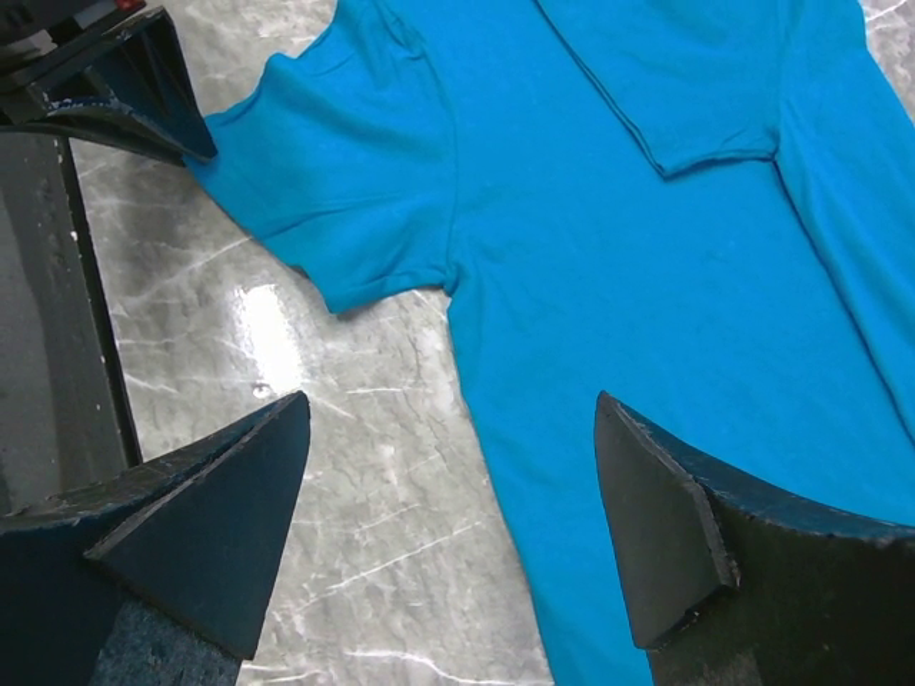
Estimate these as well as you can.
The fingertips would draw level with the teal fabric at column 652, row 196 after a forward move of 21.2 cm.
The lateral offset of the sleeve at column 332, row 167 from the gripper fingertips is 8.1 cm left.
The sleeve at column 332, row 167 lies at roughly 34.6 cm from the camera.
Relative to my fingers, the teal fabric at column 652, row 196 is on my right.
